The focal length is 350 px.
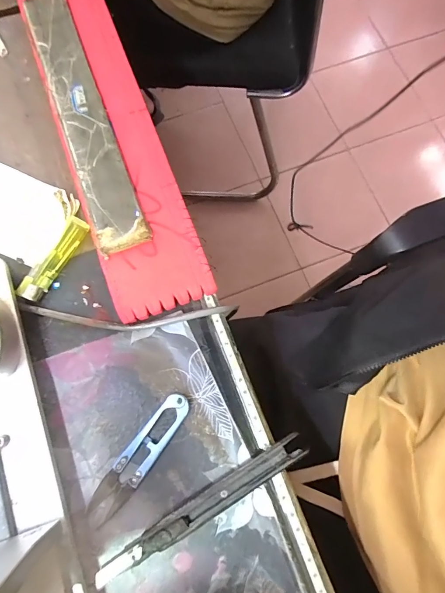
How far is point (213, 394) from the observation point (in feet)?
0.888

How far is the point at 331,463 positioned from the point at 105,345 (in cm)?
28.3

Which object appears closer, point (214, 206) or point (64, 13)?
point (64, 13)

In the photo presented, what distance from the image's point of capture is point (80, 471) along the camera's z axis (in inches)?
10.07

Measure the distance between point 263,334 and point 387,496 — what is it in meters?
0.198

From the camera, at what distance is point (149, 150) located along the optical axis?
30.2 centimetres

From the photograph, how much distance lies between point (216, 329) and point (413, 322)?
0.170 meters

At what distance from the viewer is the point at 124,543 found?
0.248 meters

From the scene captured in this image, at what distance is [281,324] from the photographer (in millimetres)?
409

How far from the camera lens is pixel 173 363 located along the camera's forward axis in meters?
0.276

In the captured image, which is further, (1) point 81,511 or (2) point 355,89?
(2) point 355,89

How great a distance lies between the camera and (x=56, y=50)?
0.315 metres

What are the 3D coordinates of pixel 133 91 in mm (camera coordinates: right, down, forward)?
(-82, -188, 314)

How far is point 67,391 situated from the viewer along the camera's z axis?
10.53 inches

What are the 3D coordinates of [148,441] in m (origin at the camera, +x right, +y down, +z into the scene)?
(-0.055, 0.107, 0.260)

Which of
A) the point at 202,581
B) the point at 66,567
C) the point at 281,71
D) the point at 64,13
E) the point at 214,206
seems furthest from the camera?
the point at 214,206

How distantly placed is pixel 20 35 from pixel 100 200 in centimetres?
20.9

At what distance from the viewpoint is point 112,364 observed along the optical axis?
0.891 feet

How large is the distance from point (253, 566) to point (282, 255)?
86.0 cm

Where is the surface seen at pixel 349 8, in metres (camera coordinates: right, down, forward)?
(0.407, -0.929, 1.122)

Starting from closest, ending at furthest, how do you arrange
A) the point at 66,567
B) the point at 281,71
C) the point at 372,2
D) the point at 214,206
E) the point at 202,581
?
the point at 66,567 < the point at 202,581 < the point at 281,71 < the point at 214,206 < the point at 372,2

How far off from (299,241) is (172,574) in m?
0.904

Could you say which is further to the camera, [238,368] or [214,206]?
[214,206]
